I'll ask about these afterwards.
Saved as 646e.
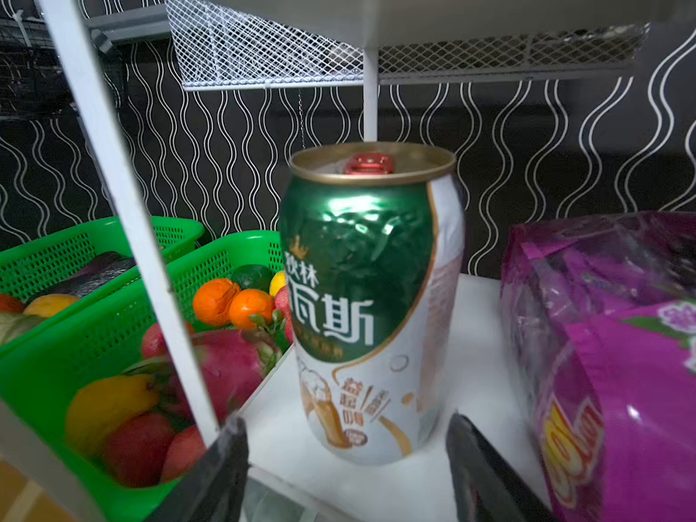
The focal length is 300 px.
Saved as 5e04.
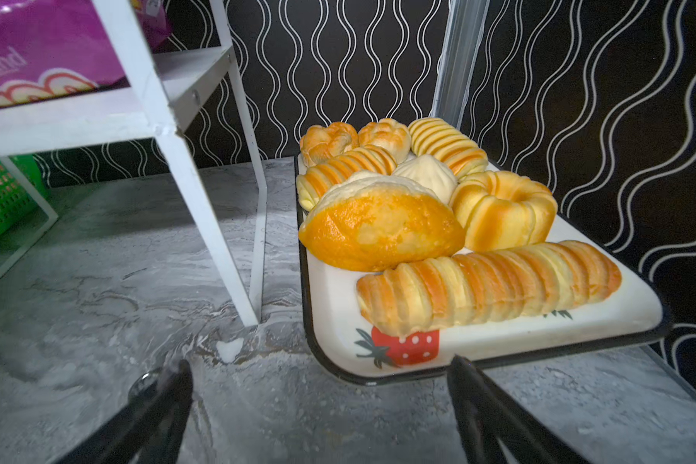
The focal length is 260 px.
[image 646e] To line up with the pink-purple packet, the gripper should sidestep right.
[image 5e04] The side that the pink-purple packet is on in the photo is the left.
